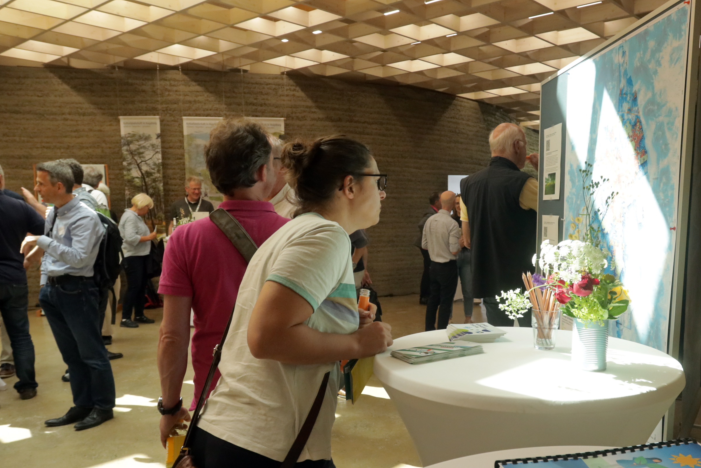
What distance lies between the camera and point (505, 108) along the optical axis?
12.6 meters

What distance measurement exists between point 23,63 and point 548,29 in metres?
7.03

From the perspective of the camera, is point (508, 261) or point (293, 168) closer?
point (293, 168)

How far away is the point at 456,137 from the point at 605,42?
8.90 m

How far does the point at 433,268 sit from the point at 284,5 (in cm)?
308

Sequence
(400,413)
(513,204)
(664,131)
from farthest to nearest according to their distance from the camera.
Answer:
(513,204), (664,131), (400,413)

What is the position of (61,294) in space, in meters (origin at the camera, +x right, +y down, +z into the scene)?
(-1.75, 0.39, 4.17)

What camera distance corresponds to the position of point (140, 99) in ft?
32.8

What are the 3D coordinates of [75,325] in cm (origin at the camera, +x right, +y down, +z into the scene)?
(-171, 60, 426)

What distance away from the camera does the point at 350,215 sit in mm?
1630

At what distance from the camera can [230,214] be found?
81.0 inches

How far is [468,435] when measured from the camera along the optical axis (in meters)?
1.57

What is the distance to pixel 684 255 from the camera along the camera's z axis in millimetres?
2215

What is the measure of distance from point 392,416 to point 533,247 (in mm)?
1477

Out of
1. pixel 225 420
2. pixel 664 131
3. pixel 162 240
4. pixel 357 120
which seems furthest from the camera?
pixel 357 120

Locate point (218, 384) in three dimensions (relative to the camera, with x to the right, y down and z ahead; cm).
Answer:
(-31, 36, 155)

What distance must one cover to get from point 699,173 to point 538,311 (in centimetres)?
84

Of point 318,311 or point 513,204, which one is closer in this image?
point 318,311

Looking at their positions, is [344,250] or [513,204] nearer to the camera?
[344,250]

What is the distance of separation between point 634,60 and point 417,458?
225 cm

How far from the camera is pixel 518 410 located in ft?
4.70

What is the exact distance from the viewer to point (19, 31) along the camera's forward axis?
791 cm

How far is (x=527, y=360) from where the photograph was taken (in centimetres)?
185
